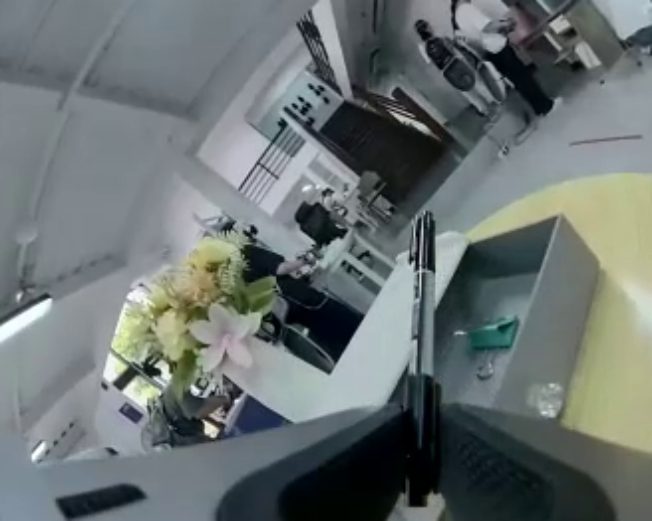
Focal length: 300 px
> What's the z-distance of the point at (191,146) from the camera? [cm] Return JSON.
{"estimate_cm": 314.3}
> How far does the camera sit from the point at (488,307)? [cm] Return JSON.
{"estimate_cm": 25.2}
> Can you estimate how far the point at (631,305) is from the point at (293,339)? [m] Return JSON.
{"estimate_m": 1.968}
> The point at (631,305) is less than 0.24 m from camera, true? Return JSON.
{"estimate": true}
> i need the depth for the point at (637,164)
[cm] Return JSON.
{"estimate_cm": 87.4}
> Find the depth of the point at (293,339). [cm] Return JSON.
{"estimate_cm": 198.5}
